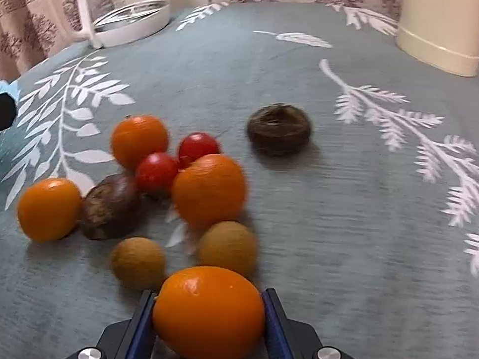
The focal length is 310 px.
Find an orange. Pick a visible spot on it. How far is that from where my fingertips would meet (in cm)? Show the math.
Where the fingertips would meet: pixel (212, 303), depth: about 12.9 cm
Orange: pixel (207, 316), depth: about 9.7 cm
Forward = object depth - fingertip depth = 9.7 - 12.9 = -3.2 cm
Right of the fingertips: about -0.2 cm
Down from the fingertips: about -0.5 cm
Straight-line distance = sqrt(forward^2 + right^2 + down^2) = sqrt((-3.2)^2 + (-0.2)^2 + (-0.5)^2) = 3.2 cm
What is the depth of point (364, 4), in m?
0.41
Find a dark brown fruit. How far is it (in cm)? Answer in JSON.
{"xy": [279, 130], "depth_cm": 17.9}
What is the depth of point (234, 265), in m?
0.13
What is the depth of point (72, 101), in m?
0.30
